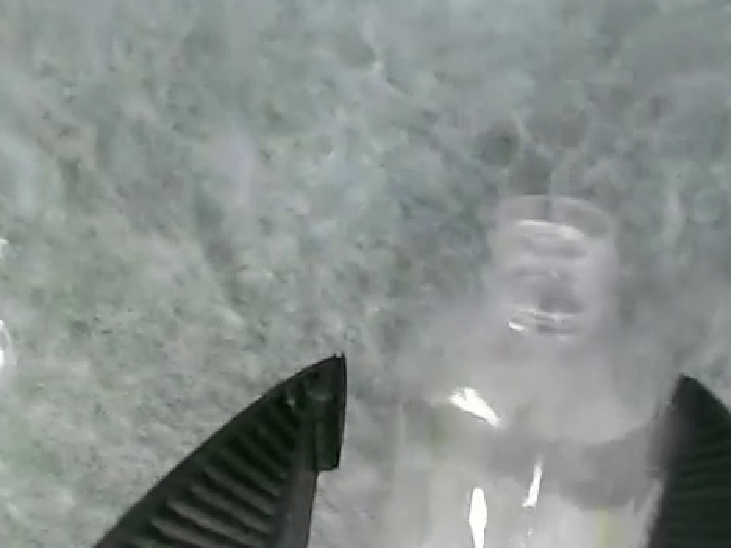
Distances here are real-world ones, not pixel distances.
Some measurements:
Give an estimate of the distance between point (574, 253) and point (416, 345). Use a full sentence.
The distance of point (574, 253) from point (416, 345) is about 1.4 inches.

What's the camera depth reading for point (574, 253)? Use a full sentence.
Point (574, 253) has a depth from the camera of 5.0 inches.

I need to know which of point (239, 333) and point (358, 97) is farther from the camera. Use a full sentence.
In this photo, of point (239, 333) and point (358, 97), the more distant one is point (239, 333).

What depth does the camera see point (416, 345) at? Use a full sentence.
From the look of it, point (416, 345) is 5.4 inches from the camera.

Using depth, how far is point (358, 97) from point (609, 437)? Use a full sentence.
In the real scene, point (358, 97) and point (609, 437) are separated by 3.0 inches, point to point.

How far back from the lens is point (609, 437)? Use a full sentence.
The depth at point (609, 437) is 5.1 inches.

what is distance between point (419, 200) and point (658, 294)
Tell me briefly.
Straight-line distance, point (419, 200) to point (658, 294): 1.9 inches.

